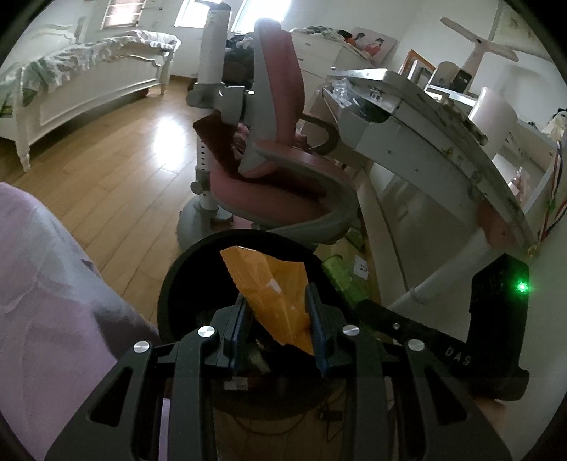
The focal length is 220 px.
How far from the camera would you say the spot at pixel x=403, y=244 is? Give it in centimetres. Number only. 79.4
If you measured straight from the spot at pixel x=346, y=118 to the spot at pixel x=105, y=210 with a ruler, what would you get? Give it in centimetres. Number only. 100.1
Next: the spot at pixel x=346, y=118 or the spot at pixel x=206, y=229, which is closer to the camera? spot at pixel x=346, y=118
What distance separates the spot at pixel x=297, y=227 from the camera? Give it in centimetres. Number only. 45.4
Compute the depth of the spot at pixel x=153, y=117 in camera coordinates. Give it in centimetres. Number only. 143.4
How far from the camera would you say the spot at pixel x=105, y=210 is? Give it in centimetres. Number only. 74.8
